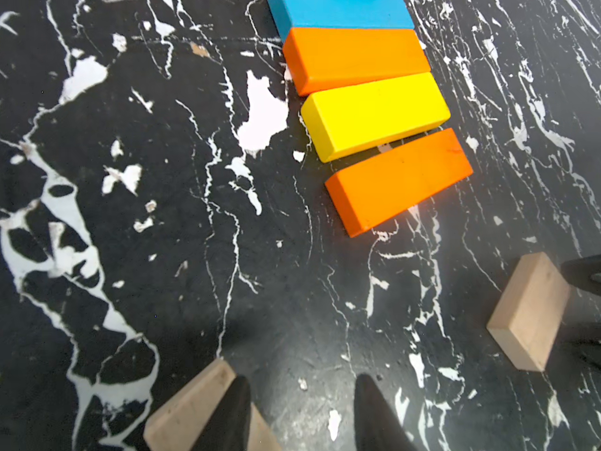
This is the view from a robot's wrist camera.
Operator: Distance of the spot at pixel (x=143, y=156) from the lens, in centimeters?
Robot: 12.8 centimeters
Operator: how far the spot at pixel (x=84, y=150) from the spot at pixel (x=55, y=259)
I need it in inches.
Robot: 1.5 inches
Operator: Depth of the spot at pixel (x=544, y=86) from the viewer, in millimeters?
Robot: 272 millimeters
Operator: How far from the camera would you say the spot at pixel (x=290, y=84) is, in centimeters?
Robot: 16.5 centimeters
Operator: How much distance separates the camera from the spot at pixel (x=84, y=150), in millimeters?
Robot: 120 millimeters
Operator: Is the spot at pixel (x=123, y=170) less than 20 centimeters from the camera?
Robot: yes
